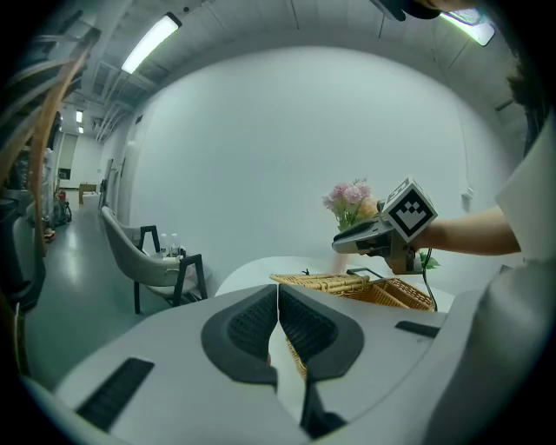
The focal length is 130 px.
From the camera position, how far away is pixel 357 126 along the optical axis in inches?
22.56

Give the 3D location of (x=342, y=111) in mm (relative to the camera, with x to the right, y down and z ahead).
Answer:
(369, -632, 587)

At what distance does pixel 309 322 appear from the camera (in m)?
0.067

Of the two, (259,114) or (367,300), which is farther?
(259,114)

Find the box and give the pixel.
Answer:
(400, 294)

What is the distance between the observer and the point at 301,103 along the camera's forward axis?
2.119 ft

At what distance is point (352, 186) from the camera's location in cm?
33.1

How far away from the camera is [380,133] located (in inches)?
21.28

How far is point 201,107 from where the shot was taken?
864 millimetres

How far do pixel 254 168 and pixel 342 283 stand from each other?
0.721 metres

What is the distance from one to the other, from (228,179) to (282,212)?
0.416m

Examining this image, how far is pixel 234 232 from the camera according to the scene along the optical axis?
782 millimetres

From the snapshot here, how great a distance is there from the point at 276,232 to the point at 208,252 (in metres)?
0.521

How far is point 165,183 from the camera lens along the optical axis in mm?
993

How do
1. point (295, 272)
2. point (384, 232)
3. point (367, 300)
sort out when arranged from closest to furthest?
point (384, 232) < point (367, 300) < point (295, 272)

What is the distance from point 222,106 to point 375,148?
3.652 ft

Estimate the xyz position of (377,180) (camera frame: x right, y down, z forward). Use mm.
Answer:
(504, -208, 567)

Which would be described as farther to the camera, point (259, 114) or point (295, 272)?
point (259, 114)
